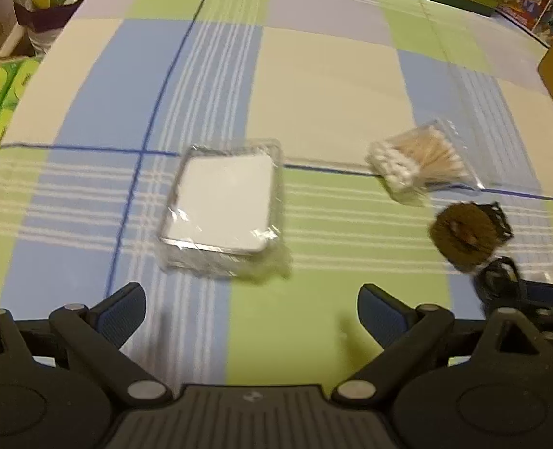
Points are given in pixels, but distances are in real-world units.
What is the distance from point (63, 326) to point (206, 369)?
0.120 metres

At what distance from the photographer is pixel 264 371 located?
0.623 ft

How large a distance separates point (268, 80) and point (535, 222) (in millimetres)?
279

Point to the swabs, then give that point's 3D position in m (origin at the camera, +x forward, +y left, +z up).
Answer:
(421,159), at (0.251, -0.109, 0.047)

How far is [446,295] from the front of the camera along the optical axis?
0.744 feet

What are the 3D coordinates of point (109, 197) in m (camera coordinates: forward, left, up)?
(0.222, 0.111, 0.017)

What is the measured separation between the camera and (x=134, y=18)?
309mm

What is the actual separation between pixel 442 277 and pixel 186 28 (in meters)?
0.318

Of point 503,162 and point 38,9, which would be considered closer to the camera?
point 503,162

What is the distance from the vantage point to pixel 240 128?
0.263 metres

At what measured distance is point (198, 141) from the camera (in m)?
0.253

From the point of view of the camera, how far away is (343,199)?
249mm

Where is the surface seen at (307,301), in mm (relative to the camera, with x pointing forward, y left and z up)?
(212, -19, -46)

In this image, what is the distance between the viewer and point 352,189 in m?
0.254

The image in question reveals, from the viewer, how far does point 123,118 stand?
0.828 ft

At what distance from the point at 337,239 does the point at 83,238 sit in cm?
16.5

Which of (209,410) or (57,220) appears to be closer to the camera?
(209,410)

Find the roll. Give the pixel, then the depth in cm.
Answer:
(462, 231), 22.2 cm
